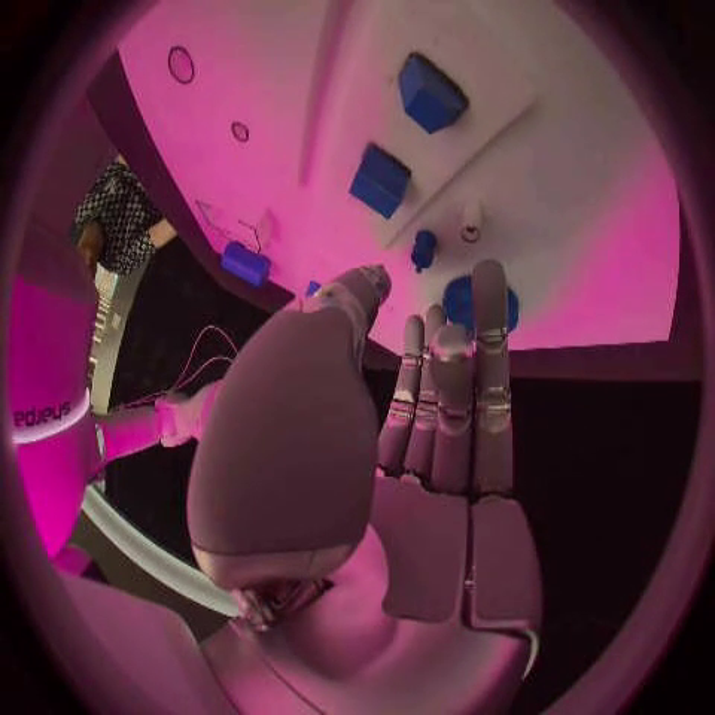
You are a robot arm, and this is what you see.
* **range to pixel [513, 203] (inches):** 2.7
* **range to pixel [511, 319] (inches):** 4.7
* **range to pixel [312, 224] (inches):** 5.6
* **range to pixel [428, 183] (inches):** 3.0
